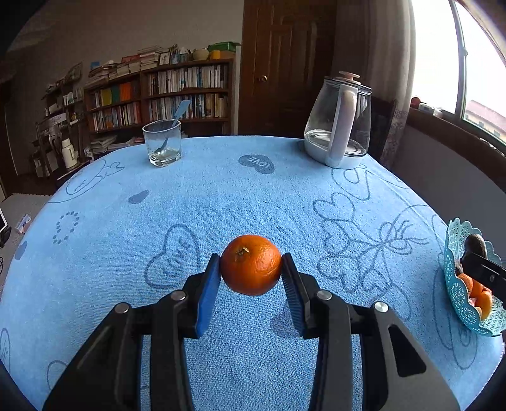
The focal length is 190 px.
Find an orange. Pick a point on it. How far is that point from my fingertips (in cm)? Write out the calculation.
Where the fingertips would meet: pixel (250, 259), depth ≈ 13.1 cm
Orange: pixel (250, 261), depth ≈ 10.6 cm
Ahead = object depth - fingertip depth = 10.6 - 13.1 = -2.5 cm
Right of the fingertips ≈ 0.0 cm
Down from the fingertips ≈ -0.5 cm
Straight-line distance = √(ahead² + right² + down²) = √((-2.5)² + 0.0² + (-0.5)²) = 2.5 cm
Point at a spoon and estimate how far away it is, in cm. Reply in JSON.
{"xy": [185, 103], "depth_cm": 26.7}
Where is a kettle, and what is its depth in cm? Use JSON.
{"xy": [338, 127], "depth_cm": 28.6}
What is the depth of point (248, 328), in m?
0.14
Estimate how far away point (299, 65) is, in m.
1.36
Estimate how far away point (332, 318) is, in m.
0.06
